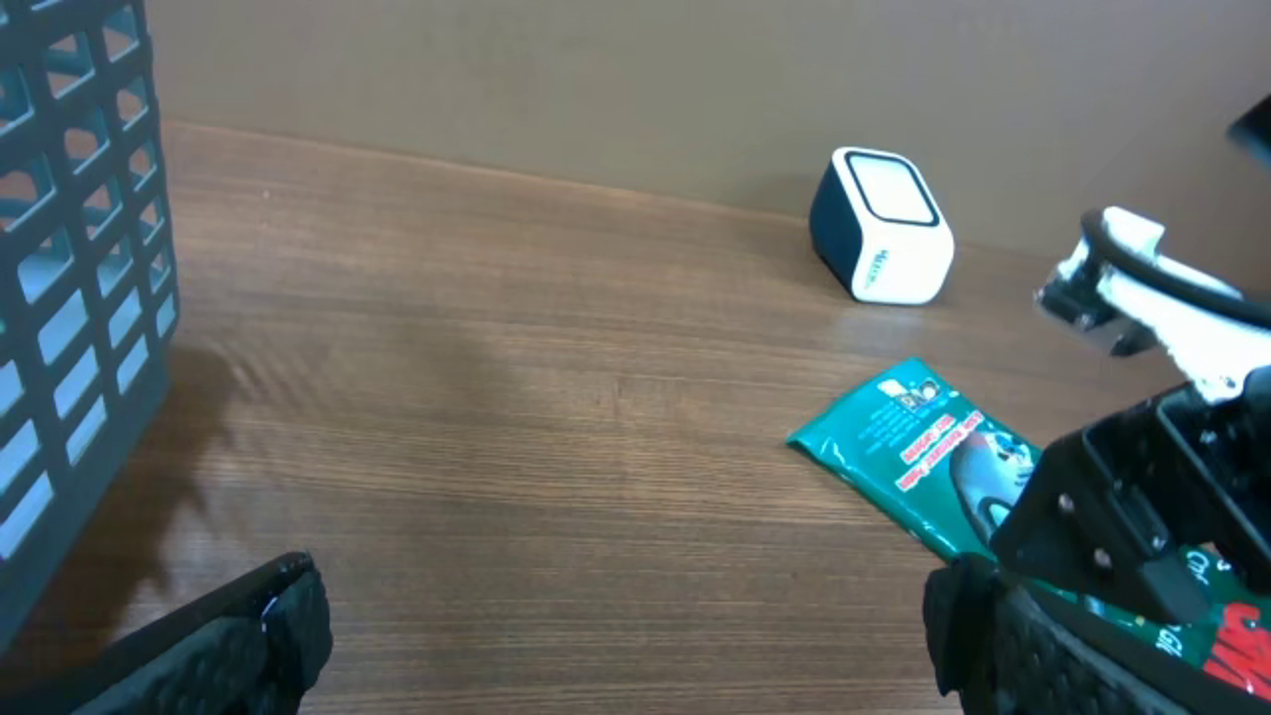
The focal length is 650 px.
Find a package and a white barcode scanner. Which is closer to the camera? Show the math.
Package: pixel (938, 463), depth ≈ 37.2 cm
White barcode scanner: pixel (876, 221), depth ≈ 50.9 cm
Comparison: 37.2 < 50.9
Closer: package
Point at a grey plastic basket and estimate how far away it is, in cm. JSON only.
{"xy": [90, 304], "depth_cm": 22.9}
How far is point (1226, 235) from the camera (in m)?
0.72
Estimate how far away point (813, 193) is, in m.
0.64
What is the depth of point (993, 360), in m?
0.50
